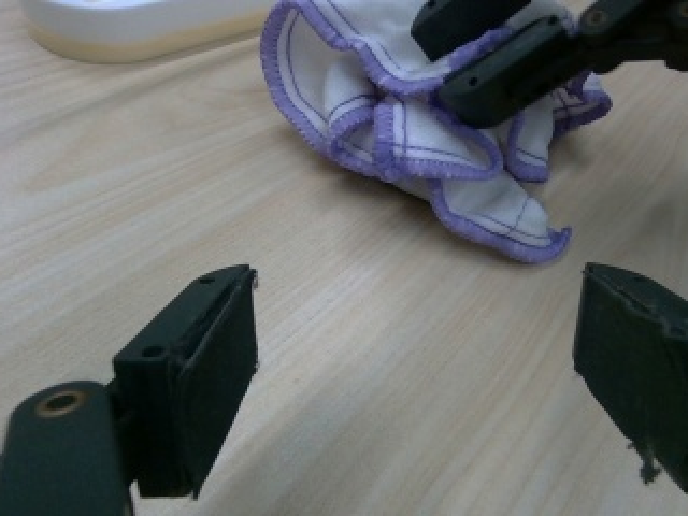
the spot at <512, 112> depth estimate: 15.0 centimetres
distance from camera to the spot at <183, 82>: 21.8 centimetres
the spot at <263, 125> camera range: 20.8 centimetres
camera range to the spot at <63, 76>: 20.8 centimetres
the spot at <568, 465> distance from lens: 13.4 centimetres
